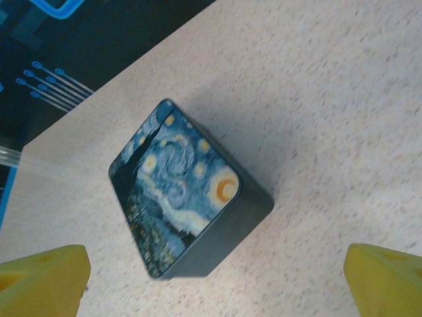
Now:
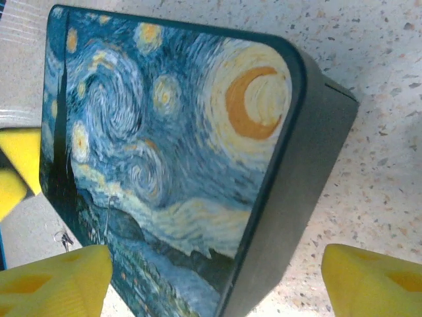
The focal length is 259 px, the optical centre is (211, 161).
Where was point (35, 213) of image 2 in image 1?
hidden
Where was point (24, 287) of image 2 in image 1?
on the gripper
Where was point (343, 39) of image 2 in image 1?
[323, 185]
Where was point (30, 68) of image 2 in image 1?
[96, 142]
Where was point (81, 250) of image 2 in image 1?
on the gripper
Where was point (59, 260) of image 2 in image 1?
on the gripper
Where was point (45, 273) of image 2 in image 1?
on the gripper
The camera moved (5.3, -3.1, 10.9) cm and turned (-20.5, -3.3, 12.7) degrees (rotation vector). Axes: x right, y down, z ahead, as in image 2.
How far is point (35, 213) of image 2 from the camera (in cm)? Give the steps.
Same point in image 1: hidden, so can't triangulate
Depth by eye ≈ 44.7 cm
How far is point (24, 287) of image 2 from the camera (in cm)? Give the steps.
Same point in image 1: it moves with the camera, so can't triangulate
Depth by eye ≈ 7.1 cm
